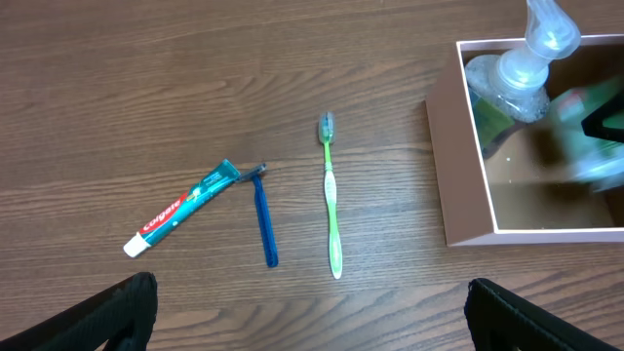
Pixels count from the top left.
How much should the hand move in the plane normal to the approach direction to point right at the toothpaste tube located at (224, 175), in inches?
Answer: Left 4.1 in, then down 3.5 in
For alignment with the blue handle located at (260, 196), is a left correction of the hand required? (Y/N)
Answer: Y
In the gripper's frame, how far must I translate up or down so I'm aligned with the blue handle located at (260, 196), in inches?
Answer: Down 4.2 in
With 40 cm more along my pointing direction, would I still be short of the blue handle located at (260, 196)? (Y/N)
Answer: N
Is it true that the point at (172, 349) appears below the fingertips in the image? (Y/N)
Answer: Y
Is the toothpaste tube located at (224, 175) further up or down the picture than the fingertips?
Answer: Up
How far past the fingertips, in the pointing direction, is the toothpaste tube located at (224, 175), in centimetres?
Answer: 26.4 cm
